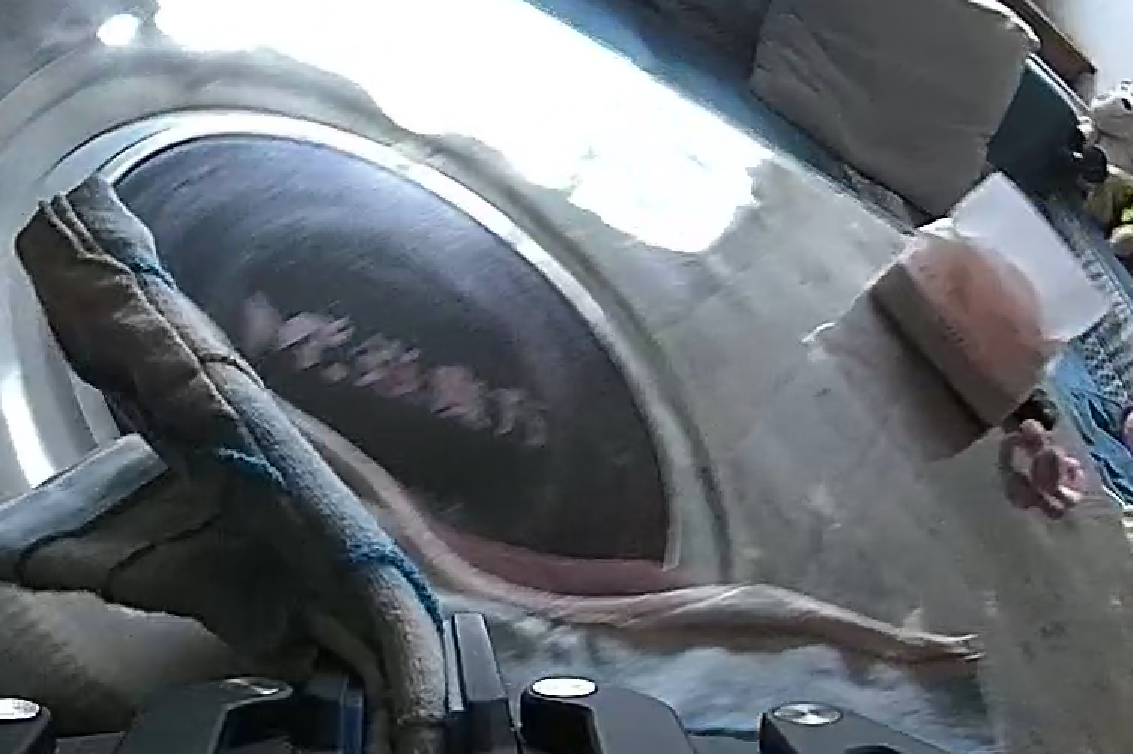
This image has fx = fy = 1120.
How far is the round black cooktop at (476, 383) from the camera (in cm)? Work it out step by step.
True span: about 22.9 cm
Endpoints: (170, 145), (667, 532)
Span in pixels = sqrt((667 - 170)^2 + (532 - 145)^2) = 630 px
Depth = focal length * true span / span in pixels = 1120 * 22.9 / 630 = 40.7 cm
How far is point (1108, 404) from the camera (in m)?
1.910
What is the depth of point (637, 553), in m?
0.385
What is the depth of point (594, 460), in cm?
40.7
